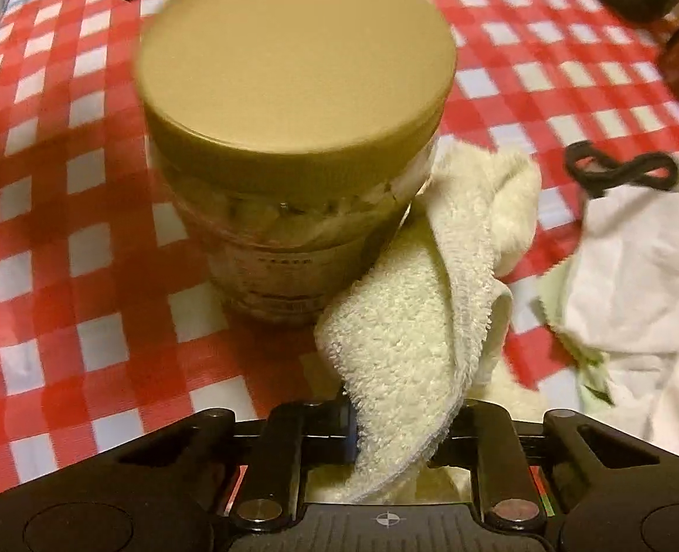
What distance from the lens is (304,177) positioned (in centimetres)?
9.7

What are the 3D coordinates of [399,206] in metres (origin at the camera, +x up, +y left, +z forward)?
(0.020, -0.017, 0.125)

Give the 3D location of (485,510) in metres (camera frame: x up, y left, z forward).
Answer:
(-0.037, -0.022, 0.059)

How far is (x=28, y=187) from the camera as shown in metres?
0.22

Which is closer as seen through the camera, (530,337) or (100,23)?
(530,337)

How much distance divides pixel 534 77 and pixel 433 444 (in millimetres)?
306

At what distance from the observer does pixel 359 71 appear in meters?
0.10

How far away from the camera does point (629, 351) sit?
0.587ft

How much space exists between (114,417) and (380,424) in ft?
0.46

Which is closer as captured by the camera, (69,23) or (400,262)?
(400,262)

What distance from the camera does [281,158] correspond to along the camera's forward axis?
0.09m

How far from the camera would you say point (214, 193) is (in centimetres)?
10.6

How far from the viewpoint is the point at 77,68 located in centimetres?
25.4

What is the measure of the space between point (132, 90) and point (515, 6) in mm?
333

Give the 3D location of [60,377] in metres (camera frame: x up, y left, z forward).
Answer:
(-0.048, 0.137, 0.177)

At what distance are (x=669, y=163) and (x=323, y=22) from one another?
0.590 ft

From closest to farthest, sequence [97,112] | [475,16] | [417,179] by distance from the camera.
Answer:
1. [417,179]
2. [97,112]
3. [475,16]

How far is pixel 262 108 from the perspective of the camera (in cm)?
9.2

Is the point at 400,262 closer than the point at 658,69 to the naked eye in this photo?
Yes

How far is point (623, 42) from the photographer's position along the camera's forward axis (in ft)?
1.11

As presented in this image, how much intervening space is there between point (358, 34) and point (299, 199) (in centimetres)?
4.4

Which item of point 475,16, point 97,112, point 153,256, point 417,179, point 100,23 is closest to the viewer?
point 417,179
